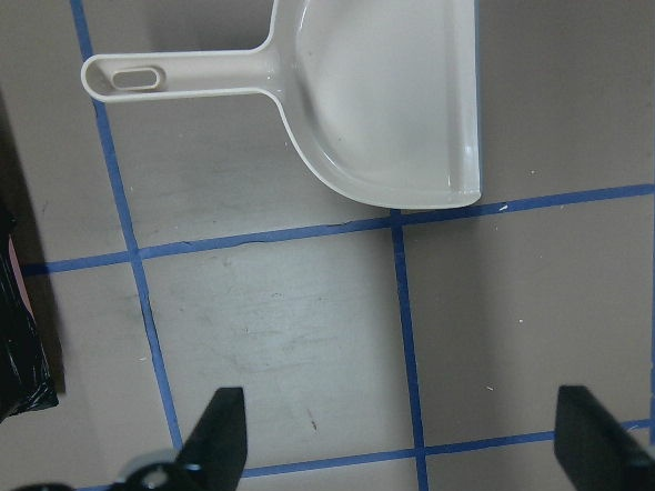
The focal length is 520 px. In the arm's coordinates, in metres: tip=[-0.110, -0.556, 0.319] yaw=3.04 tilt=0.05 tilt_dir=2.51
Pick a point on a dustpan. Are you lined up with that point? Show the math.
Dustpan: pixel (369, 80)
Going straight down, the gripper lands at: (371, 227)
Offset right in the image ≈ 0.000 m
Offset up in the image ≈ 0.127 m
Image right, in the arm's axes = (cos(yaw), sin(yaw)) = (cos(3.04), sin(3.04)) = (-0.995, 0.101)
Image up, in the arm's axes = (-sin(yaw), cos(yaw)) = (-0.101, -0.995)
Move = offset right × image right + offset up × image up = 0.000 × (-0.995, 0.101) + 0.127 × (-0.101, -0.995) = (-0.013, -0.126) m
New position = tip + move = (-0.110, -0.556) + (-0.013, -0.126) = (-0.123, -0.682) m
Length of the move = √((-0.013)² + (-0.126)²) = 0.127 m
Lined up (within 0.02 m)? 0.127 ≥ 0.02, so no
